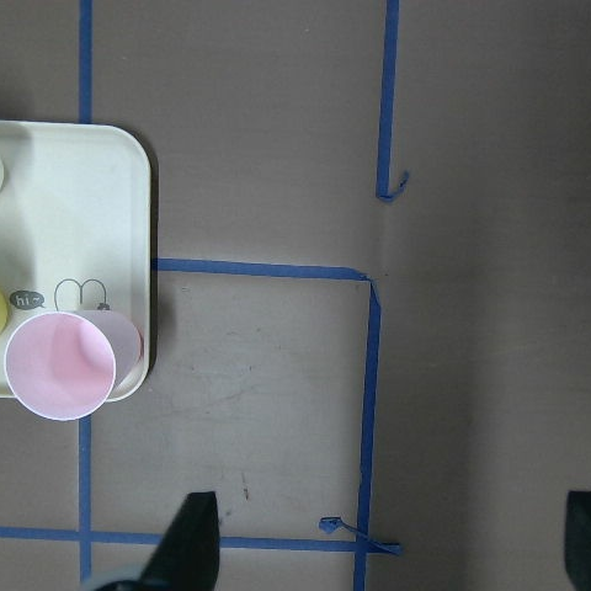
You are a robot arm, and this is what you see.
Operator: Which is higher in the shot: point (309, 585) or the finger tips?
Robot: the finger tips
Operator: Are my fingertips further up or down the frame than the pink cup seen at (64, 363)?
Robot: down
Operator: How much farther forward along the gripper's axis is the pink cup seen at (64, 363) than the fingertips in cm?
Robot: 28.5
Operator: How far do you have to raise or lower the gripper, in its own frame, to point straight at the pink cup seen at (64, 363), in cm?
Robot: down by 2.7
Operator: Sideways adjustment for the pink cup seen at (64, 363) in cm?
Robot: left by 24.1
